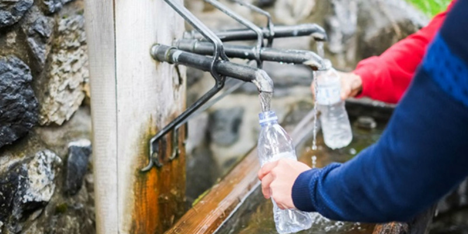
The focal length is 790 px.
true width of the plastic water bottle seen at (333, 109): 0.06 metres
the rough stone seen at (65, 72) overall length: 0.23 metres
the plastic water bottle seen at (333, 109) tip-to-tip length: 0.23 metres
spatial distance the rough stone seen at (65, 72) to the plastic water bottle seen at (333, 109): 0.77 metres
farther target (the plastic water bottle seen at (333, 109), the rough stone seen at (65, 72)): The plastic water bottle
